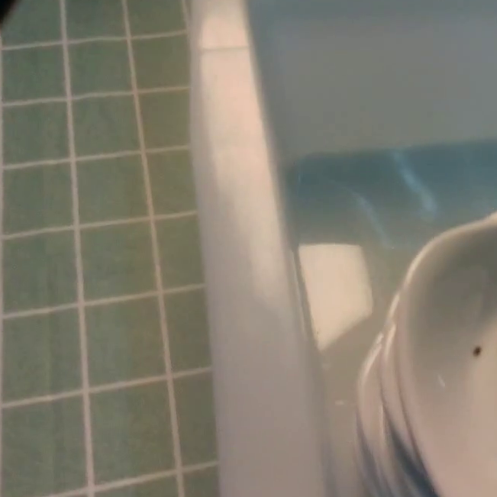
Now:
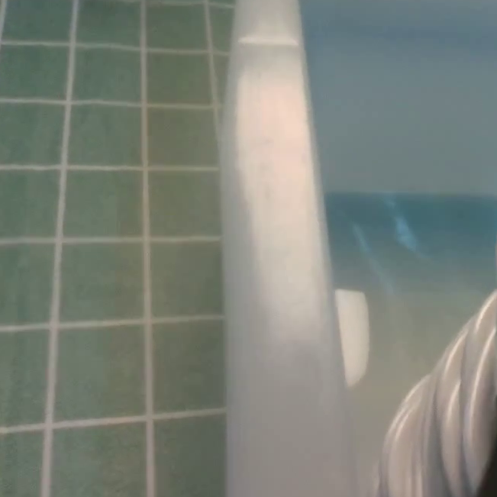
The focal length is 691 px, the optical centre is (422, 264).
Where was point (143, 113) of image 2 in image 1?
[136, 100]
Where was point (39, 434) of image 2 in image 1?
[78, 398]
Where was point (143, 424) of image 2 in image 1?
[164, 383]
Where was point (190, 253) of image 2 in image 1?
[192, 228]
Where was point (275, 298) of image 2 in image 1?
[241, 273]
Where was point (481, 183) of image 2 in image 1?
[454, 134]
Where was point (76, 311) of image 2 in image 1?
[98, 290]
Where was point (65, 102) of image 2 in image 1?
[66, 99]
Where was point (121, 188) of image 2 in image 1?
[124, 172]
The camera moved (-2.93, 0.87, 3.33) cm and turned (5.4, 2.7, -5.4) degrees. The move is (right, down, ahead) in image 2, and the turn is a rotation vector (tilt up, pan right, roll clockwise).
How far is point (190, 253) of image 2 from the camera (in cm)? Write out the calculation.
Same point in image 1: (192, 228)
Lens distortion: small
With the camera's turn undone = (192, 228) rotated by (-5.4, -2.7, 5.4) degrees = (157, 270)
Parallax in x = 157 - 190 = -33 px
Pixels from centre = 157 - 422 = -265 px
Depth = (focal length * move right - pixels from centre * move ahead) / parallax = (691 * (-2.93) - (-265) * 3.33) / (-33) = (-2024.63 - (-882.45)) / (-33) = -1142.18 / (-33) = 34.6 cm
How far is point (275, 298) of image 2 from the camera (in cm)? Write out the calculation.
Same point in image 1: (241, 273)
Lens distortion: small
With the camera's turn undone = (241, 273) rotated by (-5.4, -2.7, 5.4) degrees = (202, 320)
Parallax in x = 202 - 275 = -73 px
Pixels from centre = 202 - 422 = -220 px
Depth = (focal length * move right - pixels from centre * move ahead) / parallax = (691 * (-2.93) - (-220) * 3.33) / (-73) = (-2024.63 - (-732.6)) / (-73) = -1292.03 / (-73) = 17.7 cm
